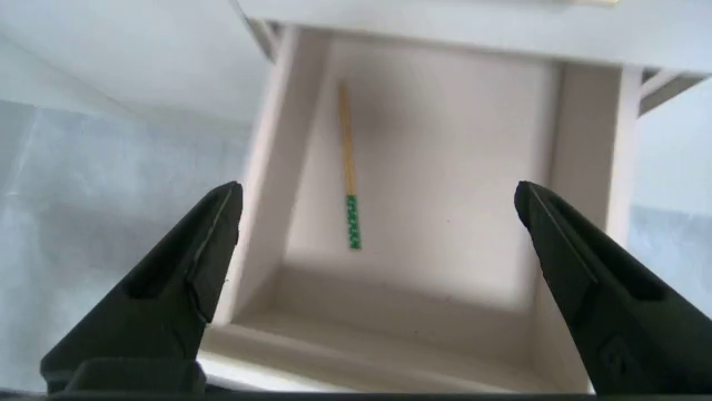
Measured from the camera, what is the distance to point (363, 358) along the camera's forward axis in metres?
0.357

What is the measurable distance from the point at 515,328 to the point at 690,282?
0.595 meters

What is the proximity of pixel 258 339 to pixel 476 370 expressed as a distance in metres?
0.226

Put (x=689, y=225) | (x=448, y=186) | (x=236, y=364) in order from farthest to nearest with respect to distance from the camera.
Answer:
(x=689, y=225)
(x=448, y=186)
(x=236, y=364)

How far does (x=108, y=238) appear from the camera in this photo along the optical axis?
3.072 feet

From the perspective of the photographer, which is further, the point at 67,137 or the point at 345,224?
the point at 67,137

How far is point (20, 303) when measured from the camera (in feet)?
3.292

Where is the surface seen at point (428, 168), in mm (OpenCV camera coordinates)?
(98, -41, 477)

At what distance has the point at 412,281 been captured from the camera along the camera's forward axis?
1.461 ft

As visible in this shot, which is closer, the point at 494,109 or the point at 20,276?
the point at 494,109

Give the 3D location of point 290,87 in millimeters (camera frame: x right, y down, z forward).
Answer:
(-67, -120, 386)

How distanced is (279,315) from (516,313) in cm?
27.9

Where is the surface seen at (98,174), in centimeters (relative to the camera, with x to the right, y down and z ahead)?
(-65.6, -6.7, 92.4)

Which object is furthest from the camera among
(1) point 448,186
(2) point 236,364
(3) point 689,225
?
(3) point 689,225

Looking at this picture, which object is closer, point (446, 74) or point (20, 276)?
point (446, 74)

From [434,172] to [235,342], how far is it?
307 millimetres

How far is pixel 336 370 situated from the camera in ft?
1.085

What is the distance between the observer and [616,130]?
32.9cm

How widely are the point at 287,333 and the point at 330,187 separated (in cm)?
19.1

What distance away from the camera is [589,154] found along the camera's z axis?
36.9cm

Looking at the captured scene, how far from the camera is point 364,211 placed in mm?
475

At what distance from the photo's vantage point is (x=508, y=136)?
1.542 ft

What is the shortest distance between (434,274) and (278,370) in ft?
0.712
